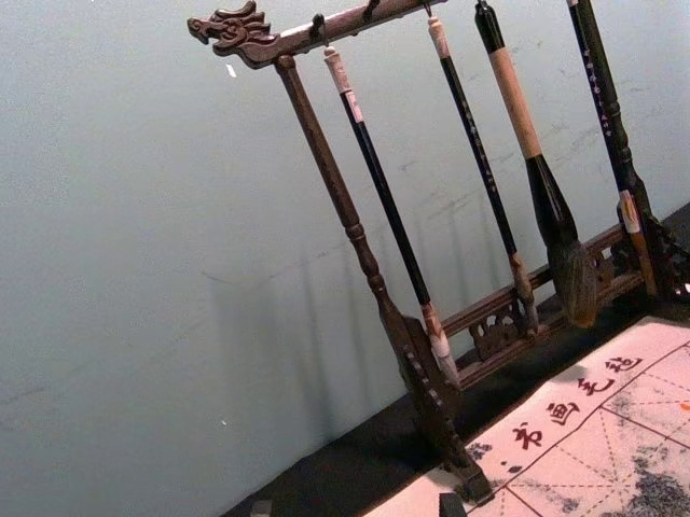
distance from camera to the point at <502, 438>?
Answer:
248 millimetres.
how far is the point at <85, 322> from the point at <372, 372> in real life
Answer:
256 millimetres.
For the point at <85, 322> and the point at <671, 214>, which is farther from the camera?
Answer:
The point at <671, 214>.
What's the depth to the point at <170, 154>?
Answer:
341 millimetres.
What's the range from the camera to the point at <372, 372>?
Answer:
419 millimetres.
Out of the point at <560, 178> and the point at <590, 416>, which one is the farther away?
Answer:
The point at <560, 178>.
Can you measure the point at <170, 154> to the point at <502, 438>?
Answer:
314 millimetres.
